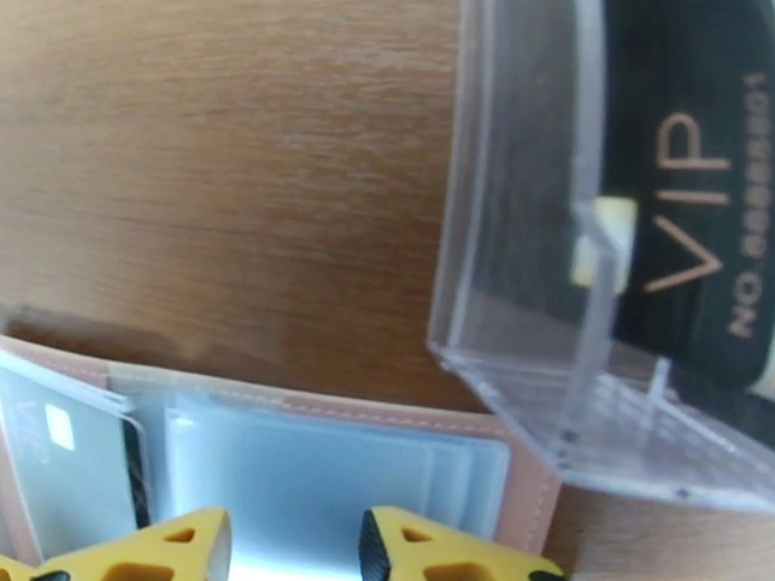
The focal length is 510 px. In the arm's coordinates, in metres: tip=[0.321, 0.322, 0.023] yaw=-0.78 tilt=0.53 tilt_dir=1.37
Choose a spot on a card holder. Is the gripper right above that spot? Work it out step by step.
Card holder: at (294, 463)
Where the gripper would land: (336, 498)
Error right in the image ≈ -0.008 m
Error up in the image ≈ 0.007 m
Image right, in the arm's axes = (cos(yaw), sin(yaw)) = (cos(-0.78), sin(-0.78)) = (0.711, -0.703)
Image up, in the arm's axes = (-sin(yaw), cos(yaw)) = (0.703, 0.711)
Move = error right × image right + error up × image up = -0.008 × (0.711, -0.703) + 0.007 × (0.703, 0.711) = (-0.001, 0.011) m
Target = tip + move = (0.321, 0.322) + (-0.001, 0.011) = (0.320, 0.333) m
Length of the move = √((-0.001)² + 0.011²) = 0.011 m
Lined up (within 0.02 m)? 0.011 < 0.02, so yes
